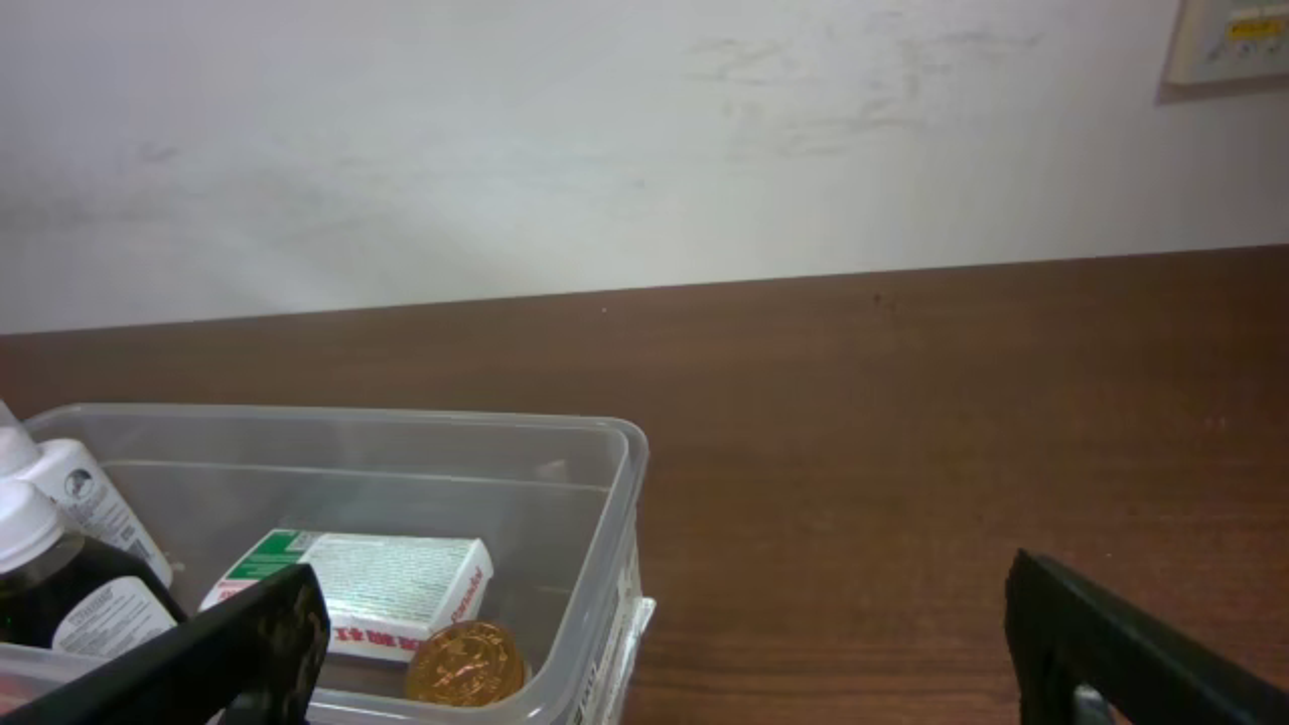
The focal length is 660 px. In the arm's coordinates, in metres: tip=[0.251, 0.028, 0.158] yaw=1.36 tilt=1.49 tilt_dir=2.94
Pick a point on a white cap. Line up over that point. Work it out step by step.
White cap: at (29, 514)
Spot straight below the gripper: below the image
Error right in the image ≈ -0.236 m
Error up in the image ≈ 0.115 m
Image right, in the arm's axes = (cos(yaw), sin(yaw)) = (cos(1.36), sin(1.36)) = (0.209, 0.978)
Image up, in the arm's axes = (-sin(yaw), cos(yaw)) = (-0.978, 0.209)
Move = error right × image right + error up × image up = -0.236 × (0.209, 0.978) + 0.115 × (-0.978, 0.209) = (-0.162, -0.207) m
Target = tip + move = (0.251, 0.028) + (-0.162, -0.207) = (0.089, -0.179) m
Distance to move = √((-0.162)² + (-0.207)²) = 0.263 m
Already lined up (within 0.02 m)? 0.263 ≥ 0.02, so no
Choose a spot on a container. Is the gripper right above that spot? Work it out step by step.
Container: at (226, 472)
Spot straight below the gripper: below the image
Error right in the image ≈ -0.226 m
Error up in the image ≈ 0.195 m
Image right, in the arm's axes = (cos(yaw), sin(yaw)) = (cos(1.36), sin(1.36)) = (0.209, 0.978)
Image up, in the arm's axes = (-sin(yaw), cos(yaw)) = (-0.978, 0.209)
Move = error right × image right + error up × image up = -0.226 × (0.209, 0.978) + 0.195 × (-0.978, 0.209) = (-0.238, -0.180) m
Target = tip + move = (0.251, 0.028) + (-0.238, -0.180) = (0.013, -0.152) m
Distance to move = √((-0.238)² + (-0.180)²) = 0.298 m
Lined up (within 0.02 m)? 0.298 ≥ 0.02, so no
